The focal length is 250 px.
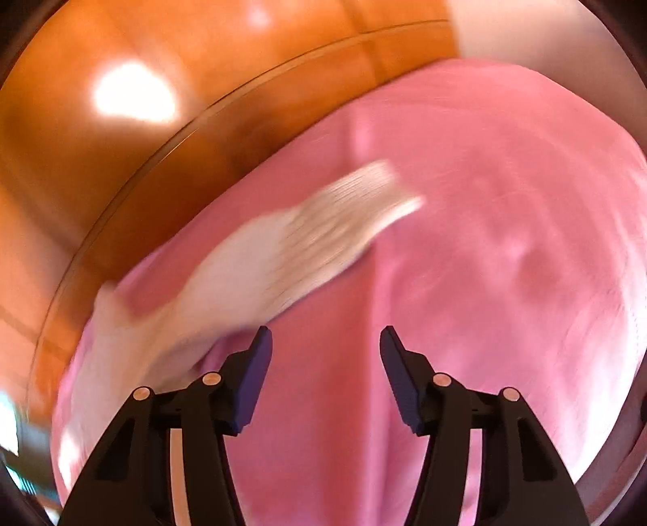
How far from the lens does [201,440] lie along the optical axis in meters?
0.048

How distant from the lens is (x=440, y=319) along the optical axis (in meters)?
0.151

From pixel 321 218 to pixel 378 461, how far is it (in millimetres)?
200

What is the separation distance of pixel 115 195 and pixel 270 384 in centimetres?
43.2

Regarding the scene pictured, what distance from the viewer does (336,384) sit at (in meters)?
0.153

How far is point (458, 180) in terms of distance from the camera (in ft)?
0.667

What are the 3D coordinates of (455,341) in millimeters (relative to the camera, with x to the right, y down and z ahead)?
(86, 46, 138)

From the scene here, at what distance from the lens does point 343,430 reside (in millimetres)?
133

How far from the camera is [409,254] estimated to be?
0.185m

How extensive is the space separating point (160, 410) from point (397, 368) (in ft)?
0.292

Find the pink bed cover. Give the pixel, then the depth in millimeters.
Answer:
(506,243), 154 millimeters

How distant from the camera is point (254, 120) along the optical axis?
1.257ft

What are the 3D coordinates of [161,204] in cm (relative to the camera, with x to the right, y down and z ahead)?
(-30.2, -12.4, 38.4)

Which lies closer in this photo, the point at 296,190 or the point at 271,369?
the point at 271,369

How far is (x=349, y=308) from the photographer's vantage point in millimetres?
180

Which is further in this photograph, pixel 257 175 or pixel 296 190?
pixel 257 175

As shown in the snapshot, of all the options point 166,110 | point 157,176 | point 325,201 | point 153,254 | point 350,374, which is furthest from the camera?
point 153,254

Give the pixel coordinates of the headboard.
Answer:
[121, 162]

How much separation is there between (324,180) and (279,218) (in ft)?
0.242
